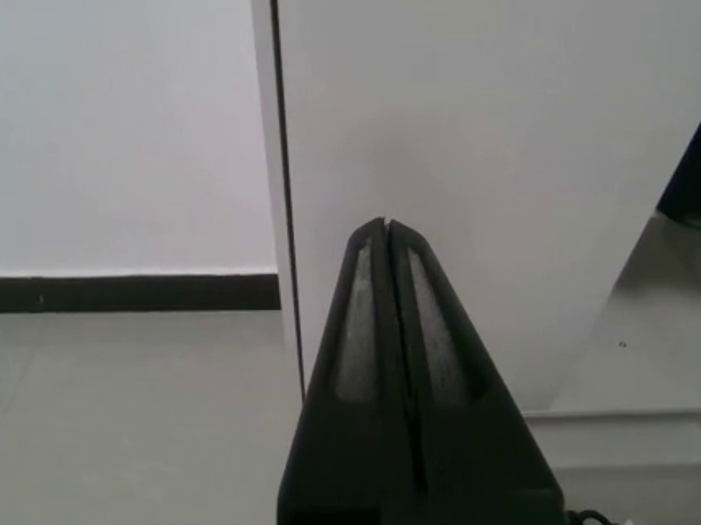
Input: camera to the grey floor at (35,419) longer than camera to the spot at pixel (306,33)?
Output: yes
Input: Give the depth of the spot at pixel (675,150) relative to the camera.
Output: 36.5 cm
